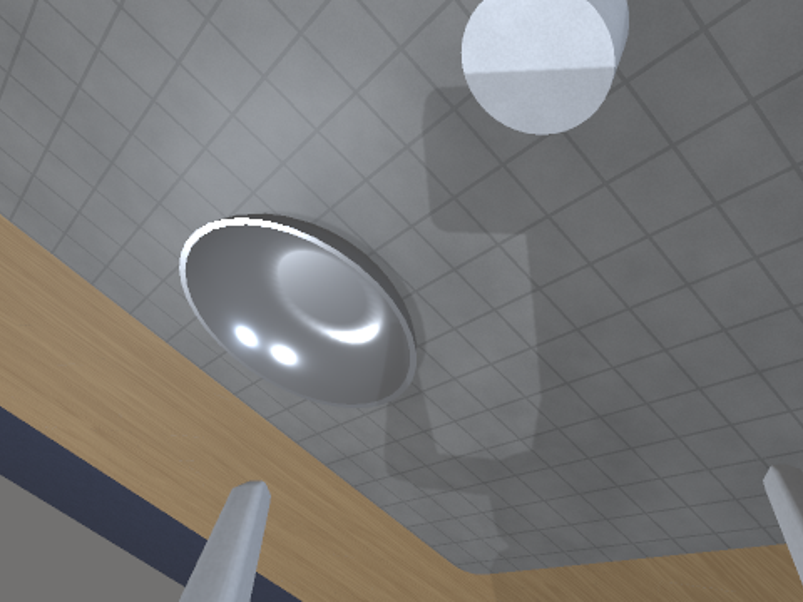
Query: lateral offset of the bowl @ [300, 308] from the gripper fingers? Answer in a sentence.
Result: The TCP must translate sideways to align with the bowl, by 3.5 in to the left.
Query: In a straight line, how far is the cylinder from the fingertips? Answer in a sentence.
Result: From the fingertips, the distance to the cylinder comes to 4.5 in.
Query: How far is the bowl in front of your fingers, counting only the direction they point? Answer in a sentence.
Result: Looking down the gripper's axis, the fingertips are behind the bowl by 6.9 in.
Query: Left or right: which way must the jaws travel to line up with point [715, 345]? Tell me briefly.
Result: To grasp point [715, 345], the jaws have to slide right.
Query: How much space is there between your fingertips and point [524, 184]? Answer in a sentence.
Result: The straight-line distance between the gripper tips and point [524, 184] is 5.6 in.
